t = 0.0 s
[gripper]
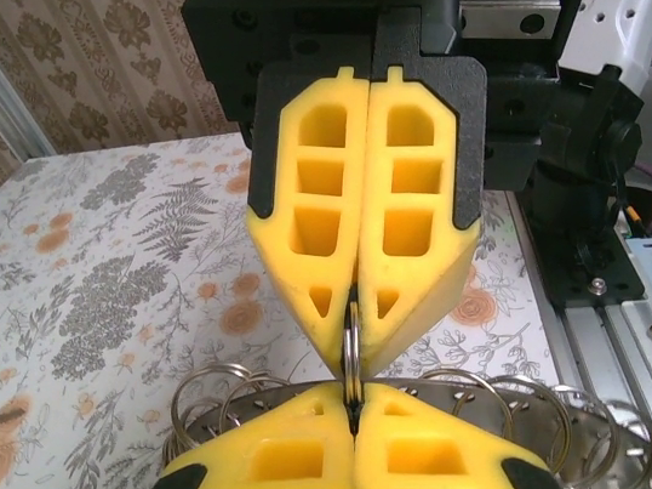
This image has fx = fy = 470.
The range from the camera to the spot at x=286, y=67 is 11.3 centimeters.
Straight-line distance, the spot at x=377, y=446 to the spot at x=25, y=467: 40.4 centimeters.
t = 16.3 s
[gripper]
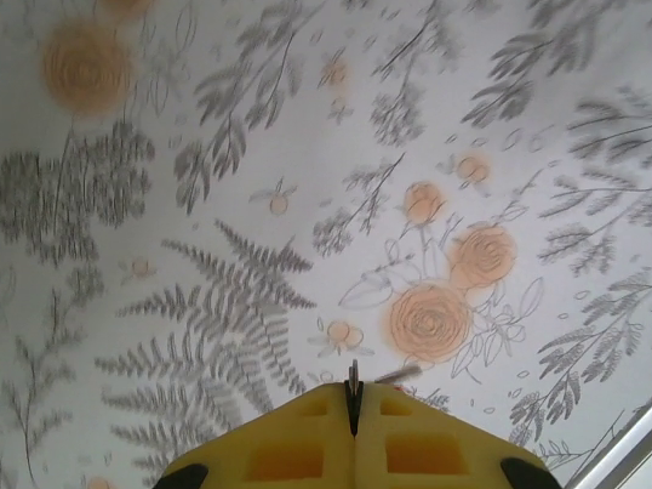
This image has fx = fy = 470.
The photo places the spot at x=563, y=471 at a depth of 23.8 centimeters.
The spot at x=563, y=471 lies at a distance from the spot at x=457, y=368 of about 8.0 centimeters.
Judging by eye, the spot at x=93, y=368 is 24.1 centimeters from the camera.
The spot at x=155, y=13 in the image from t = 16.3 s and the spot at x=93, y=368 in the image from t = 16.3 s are 17.2 centimeters apart.
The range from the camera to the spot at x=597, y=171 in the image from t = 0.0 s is 34.1 centimeters.
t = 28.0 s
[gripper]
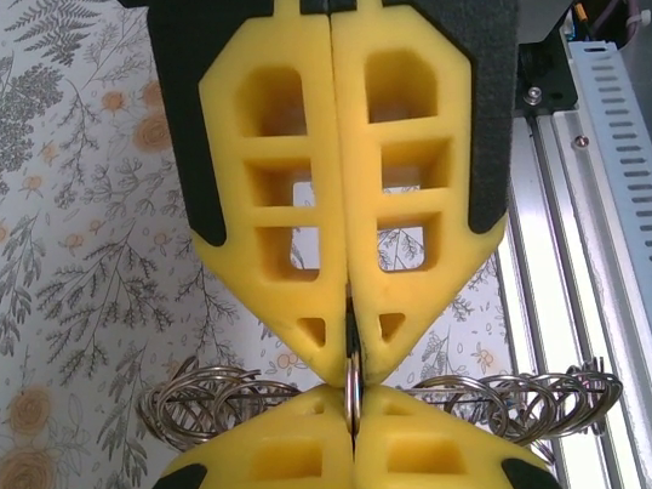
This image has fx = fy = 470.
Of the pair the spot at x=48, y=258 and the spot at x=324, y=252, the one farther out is the spot at x=48, y=258.
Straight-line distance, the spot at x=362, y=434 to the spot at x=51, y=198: 38.3 centimeters.
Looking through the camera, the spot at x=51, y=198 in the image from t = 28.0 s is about 37.7 centimeters away.
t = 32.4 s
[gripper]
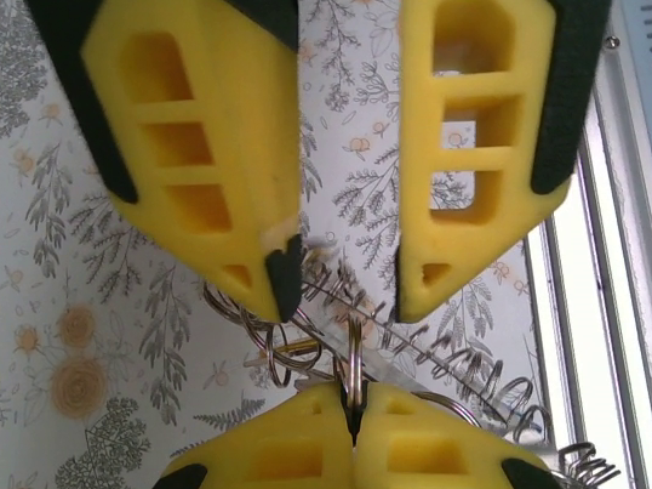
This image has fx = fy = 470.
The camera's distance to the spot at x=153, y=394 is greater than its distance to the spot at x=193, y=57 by 25.7 centimeters.
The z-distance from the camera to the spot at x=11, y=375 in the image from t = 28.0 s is 32.6 centimeters.
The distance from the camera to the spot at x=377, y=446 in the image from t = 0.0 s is 6.8 centimeters.
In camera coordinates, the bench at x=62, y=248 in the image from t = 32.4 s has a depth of 35.8 centimeters.
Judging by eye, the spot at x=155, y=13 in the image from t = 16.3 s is 20.6 centimeters from the camera.
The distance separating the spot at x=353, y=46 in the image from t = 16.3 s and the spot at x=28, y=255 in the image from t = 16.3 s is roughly 18.2 centimeters.
